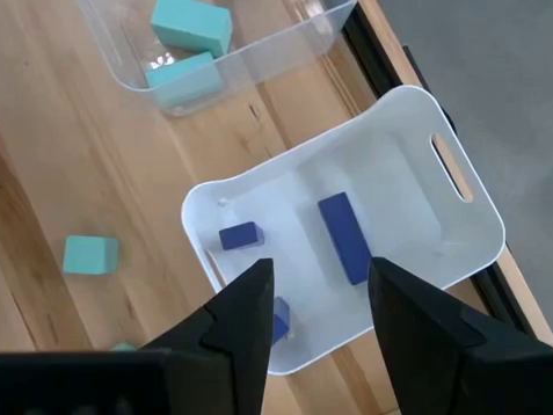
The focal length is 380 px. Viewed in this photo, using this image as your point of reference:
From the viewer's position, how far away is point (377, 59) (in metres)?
0.334

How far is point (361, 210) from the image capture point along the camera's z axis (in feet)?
1.085

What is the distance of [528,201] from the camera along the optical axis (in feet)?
3.973

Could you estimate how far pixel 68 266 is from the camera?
0.979 feet

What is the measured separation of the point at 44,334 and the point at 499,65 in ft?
4.792

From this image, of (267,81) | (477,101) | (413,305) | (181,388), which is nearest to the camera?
(181,388)

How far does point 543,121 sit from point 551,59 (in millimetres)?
224

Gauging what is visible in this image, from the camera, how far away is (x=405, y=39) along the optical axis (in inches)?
49.67

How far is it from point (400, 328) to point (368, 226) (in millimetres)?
255

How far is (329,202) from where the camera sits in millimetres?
316

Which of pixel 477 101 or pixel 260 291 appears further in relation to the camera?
pixel 477 101

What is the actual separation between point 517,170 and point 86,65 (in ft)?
4.302

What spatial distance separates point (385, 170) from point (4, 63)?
356mm

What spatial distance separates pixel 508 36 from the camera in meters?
1.262

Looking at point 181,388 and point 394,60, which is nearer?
point 181,388

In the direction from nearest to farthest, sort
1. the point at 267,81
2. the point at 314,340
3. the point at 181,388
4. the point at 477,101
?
1. the point at 181,388
2. the point at 314,340
3. the point at 267,81
4. the point at 477,101

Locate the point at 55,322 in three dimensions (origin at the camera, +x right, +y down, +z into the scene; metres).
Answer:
(-0.187, 0.098, 0.322)

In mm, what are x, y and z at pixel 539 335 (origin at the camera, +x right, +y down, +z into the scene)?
(224, 109, 309)

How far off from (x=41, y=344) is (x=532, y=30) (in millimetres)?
1615

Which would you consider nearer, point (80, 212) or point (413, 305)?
point (413, 305)

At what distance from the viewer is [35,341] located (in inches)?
12.61

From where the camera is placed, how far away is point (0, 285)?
1.065 feet

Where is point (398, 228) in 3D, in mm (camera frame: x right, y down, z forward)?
(108, 19, 329)
